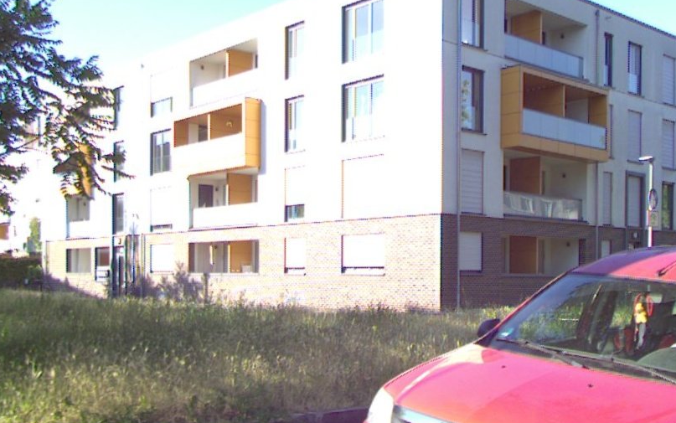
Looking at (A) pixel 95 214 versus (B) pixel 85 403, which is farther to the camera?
(A) pixel 95 214

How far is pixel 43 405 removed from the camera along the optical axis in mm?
6448

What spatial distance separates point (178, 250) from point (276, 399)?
117 ft

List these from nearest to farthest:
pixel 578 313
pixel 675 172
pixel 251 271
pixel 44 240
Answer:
pixel 578 313 → pixel 251 271 → pixel 675 172 → pixel 44 240

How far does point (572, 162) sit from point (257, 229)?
14076 millimetres

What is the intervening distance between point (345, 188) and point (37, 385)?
2596 centimetres

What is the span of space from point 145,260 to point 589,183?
2313 cm

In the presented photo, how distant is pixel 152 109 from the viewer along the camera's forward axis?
44.9 metres

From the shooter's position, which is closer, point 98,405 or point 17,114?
point 98,405

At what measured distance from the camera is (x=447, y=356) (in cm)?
448

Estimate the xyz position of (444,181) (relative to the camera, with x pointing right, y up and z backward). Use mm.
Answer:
(3697, 985, -29535)

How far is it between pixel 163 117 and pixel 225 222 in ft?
24.6

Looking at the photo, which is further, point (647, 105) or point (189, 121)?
point (189, 121)

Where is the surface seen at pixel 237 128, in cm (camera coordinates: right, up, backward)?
(-490, 381, -4024)

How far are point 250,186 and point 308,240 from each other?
7.10 meters

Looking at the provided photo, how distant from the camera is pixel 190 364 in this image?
863 cm

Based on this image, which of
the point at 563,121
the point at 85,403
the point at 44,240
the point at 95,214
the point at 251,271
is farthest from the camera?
the point at 44,240

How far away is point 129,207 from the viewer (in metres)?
46.1

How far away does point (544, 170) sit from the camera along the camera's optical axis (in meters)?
37.1

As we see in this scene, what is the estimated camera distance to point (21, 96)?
12.9m

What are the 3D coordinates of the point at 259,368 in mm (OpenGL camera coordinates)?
(-895, -1702, -9204)

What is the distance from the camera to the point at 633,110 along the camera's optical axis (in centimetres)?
3887

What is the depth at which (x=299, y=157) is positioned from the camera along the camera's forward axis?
35336 millimetres
